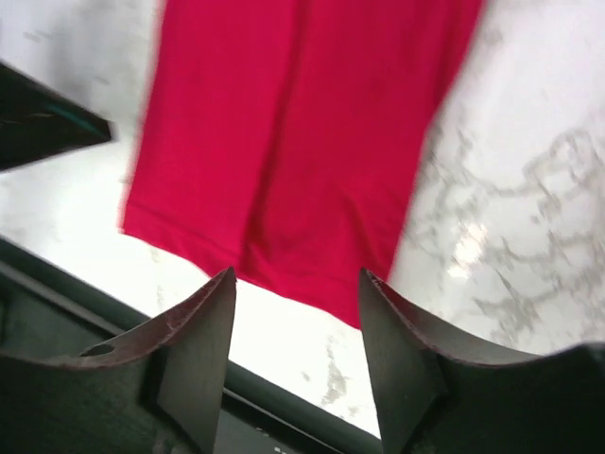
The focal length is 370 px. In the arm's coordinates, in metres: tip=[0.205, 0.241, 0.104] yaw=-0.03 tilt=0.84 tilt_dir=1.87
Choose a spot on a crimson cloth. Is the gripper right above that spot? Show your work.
Crimson cloth: pixel (290, 111)
Where the gripper would land: (343, 251)
Gap right in the image ~ -0.035 m
Gap up in the image ~ 0.087 m
Image right, in the arm's axes = (cos(yaw), sin(yaw)) = (cos(-0.03), sin(-0.03)) = (1.000, -0.030)
Image up, in the arm's axes = (-sin(yaw), cos(yaw)) = (0.030, 1.000)
Move = gap right * image right + gap up * image up = -0.035 * (1.000, -0.030) + 0.087 * (0.030, 1.000) = (-0.032, 0.088) m
Goal = tip + move = (0.205, 0.241) + (-0.032, 0.088) = (0.173, 0.329) m
Length of the move = sqrt((-0.032)**2 + 0.088**2) = 0.094 m
Lined up (within 0.02 m)? 0.094 >= 0.02, so no
